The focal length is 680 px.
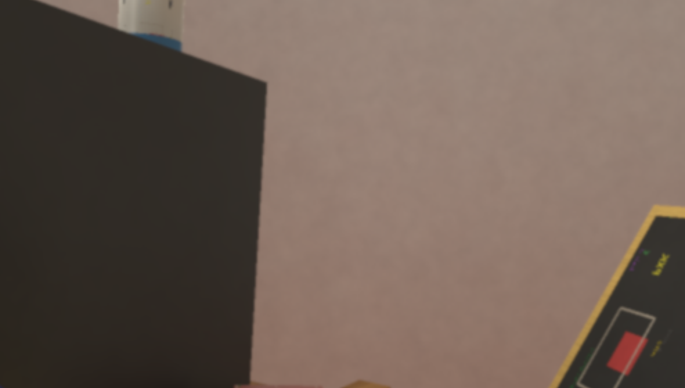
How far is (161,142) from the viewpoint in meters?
0.472

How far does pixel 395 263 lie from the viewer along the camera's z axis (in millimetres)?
2965

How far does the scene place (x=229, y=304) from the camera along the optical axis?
56.8 cm

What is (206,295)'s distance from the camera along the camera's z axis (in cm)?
53.6
